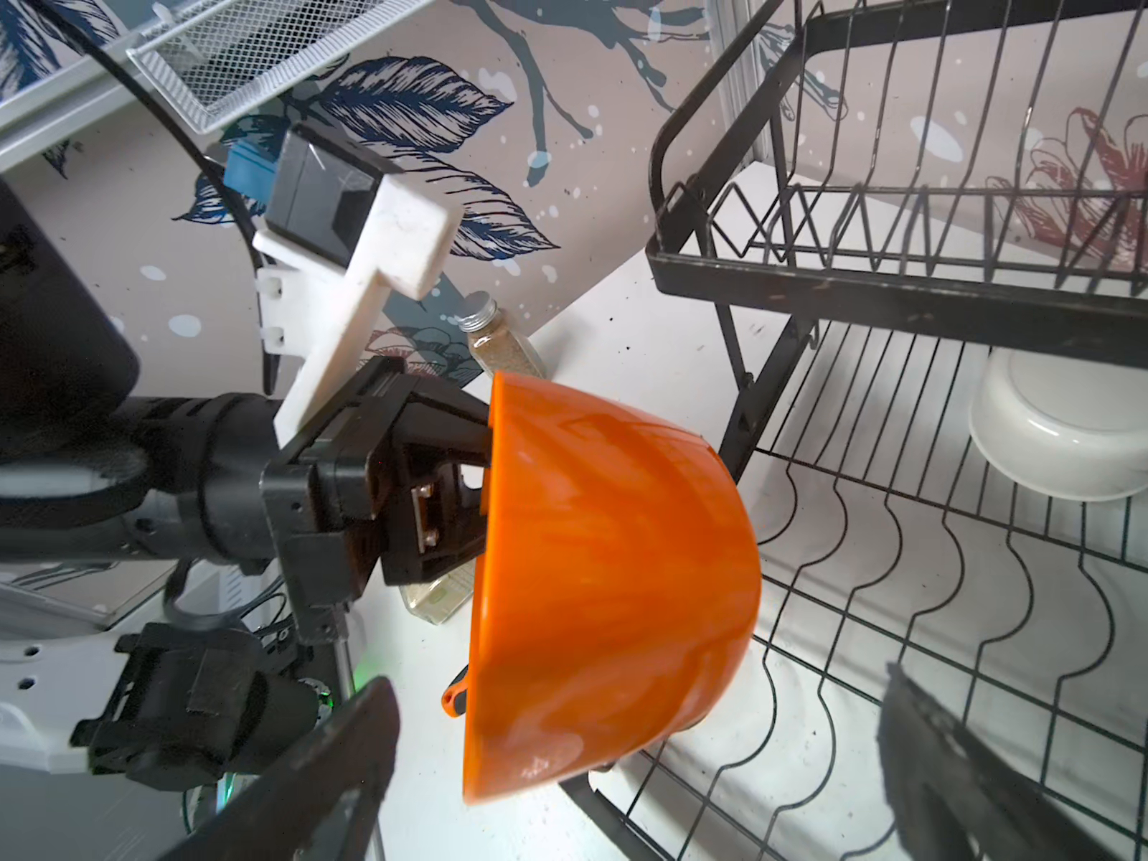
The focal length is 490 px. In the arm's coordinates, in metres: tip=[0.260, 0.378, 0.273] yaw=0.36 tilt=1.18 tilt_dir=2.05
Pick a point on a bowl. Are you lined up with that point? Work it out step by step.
Bowl: pixel (609, 598)
Spot straight below the gripper: (761, 799)
Offset right in the picture ≈ -0.007 m
Offset up in the picture ≈ 0.021 m
Picture right, in the arm's axes = (cos(yaw), sin(yaw)) = (cos(0.36), sin(0.36)) = (0.936, 0.352)
Picture up, in the arm's axes = (-sin(yaw), cos(yaw)) = (-0.352, 0.936)
Move = offset right × picture right + offset up × picture up = -0.007 × (0.936, 0.352) + 0.021 × (-0.352, 0.936) = (-0.014, 0.017) m
New position = tip + move = (0.260, 0.378) + (-0.014, 0.017) = (0.246, 0.395) m
Length of the move = √((-0.014)² + 0.017²) = 0.022 m
Lined up (within 0.02 m)? 0.022 ≥ 0.02, so no
